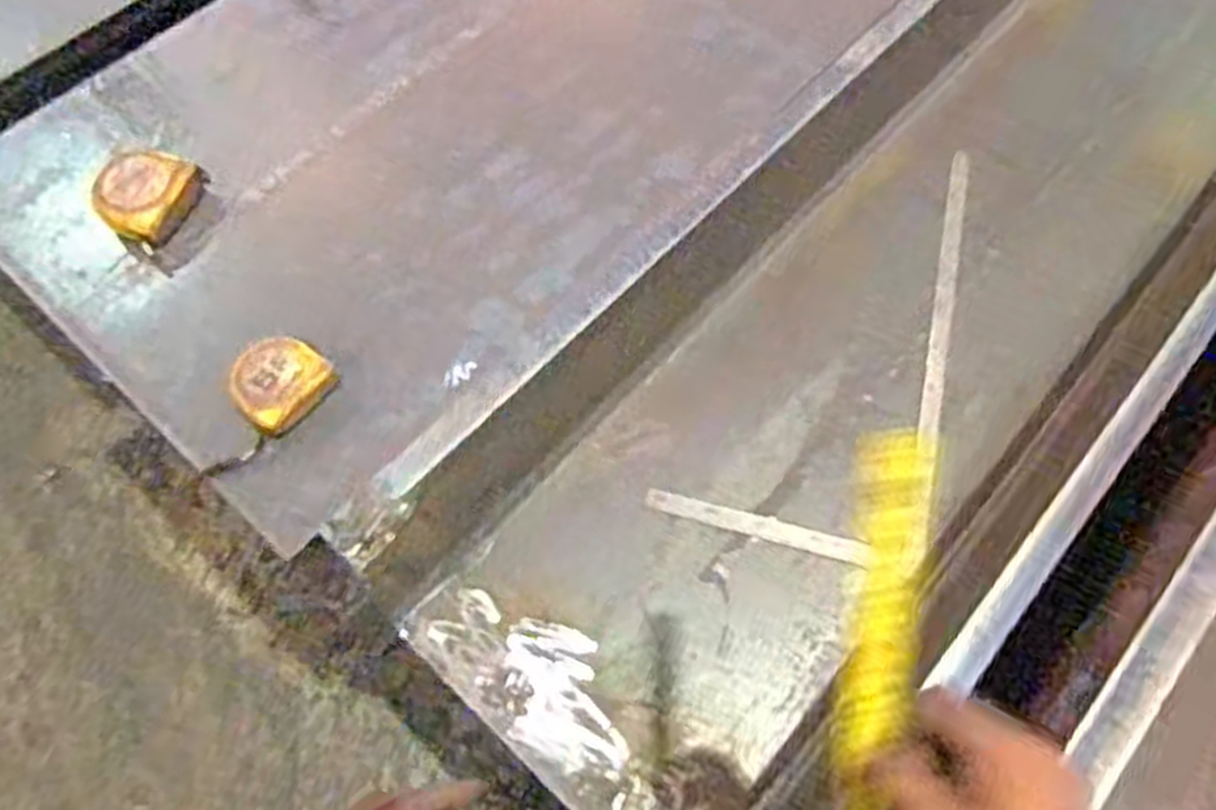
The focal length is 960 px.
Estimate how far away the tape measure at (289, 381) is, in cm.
74.2
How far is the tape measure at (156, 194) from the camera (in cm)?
82.4
